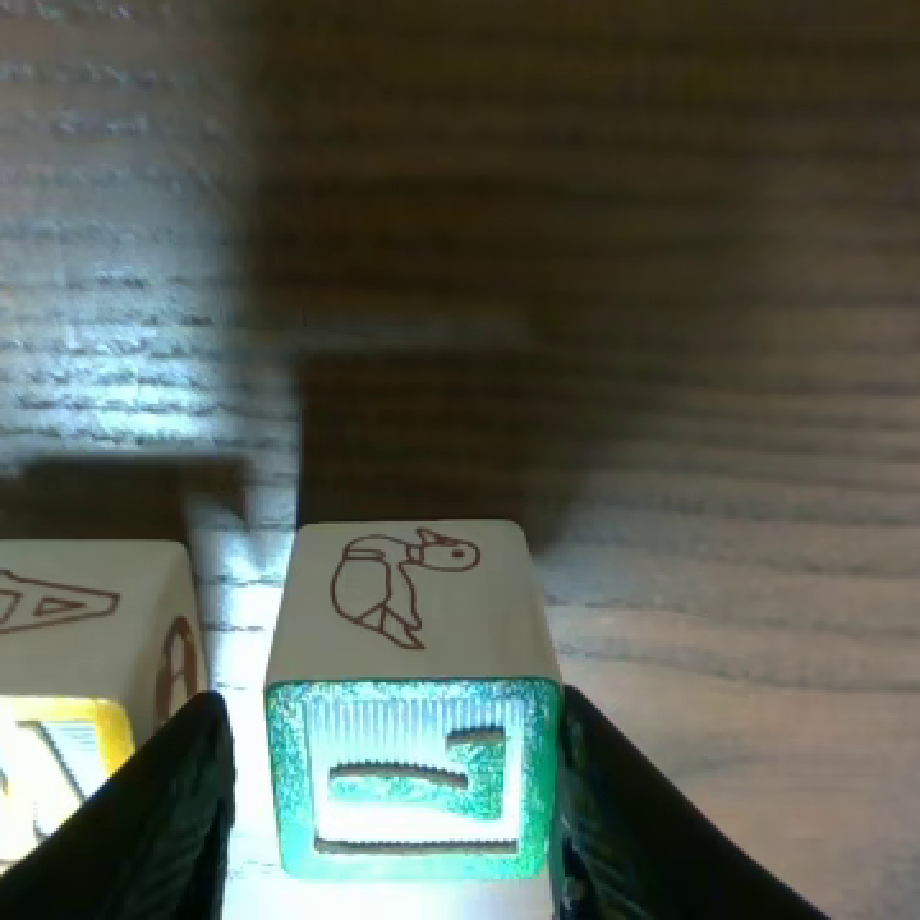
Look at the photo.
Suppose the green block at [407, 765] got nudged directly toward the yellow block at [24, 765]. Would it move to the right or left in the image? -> left
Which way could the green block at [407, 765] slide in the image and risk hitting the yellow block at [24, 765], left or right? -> left
